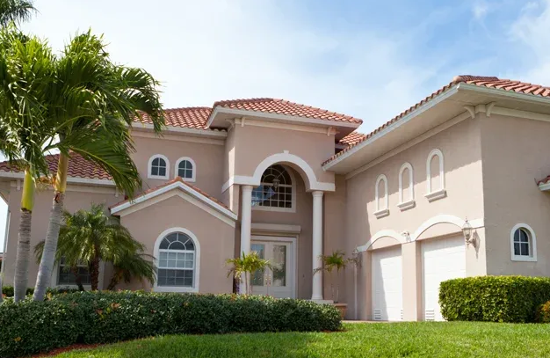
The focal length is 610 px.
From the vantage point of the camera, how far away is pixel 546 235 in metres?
14.5

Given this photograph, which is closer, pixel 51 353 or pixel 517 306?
pixel 51 353

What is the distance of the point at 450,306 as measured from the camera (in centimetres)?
1418

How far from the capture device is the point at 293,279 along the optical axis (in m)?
21.7

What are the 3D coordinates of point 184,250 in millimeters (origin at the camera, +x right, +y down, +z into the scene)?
(-2731, 2137, 18203)

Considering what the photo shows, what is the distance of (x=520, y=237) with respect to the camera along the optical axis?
14427 millimetres

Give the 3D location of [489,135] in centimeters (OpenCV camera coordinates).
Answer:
(505, -103, 1451)

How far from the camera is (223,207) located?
61.1 ft

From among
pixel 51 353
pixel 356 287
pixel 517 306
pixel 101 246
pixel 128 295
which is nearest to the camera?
pixel 51 353

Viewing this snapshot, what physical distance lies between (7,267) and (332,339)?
13.7 meters

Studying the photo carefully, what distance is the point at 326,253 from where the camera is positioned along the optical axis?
21056mm

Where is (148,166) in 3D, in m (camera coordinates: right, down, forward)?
(-4.43, -0.43, 21.29)

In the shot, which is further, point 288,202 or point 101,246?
point 288,202

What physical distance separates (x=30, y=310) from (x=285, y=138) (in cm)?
1261

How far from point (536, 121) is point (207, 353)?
10.6 meters

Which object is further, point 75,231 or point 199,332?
point 75,231

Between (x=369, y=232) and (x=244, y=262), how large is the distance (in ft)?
15.0

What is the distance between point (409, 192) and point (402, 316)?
11.5 ft

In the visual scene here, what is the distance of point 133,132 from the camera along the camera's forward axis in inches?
835

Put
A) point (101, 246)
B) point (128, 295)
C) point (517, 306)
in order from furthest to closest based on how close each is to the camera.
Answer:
1. point (101, 246)
2. point (517, 306)
3. point (128, 295)

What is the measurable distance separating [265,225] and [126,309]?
11780 mm

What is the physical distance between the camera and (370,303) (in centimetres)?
1967

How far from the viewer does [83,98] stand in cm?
994
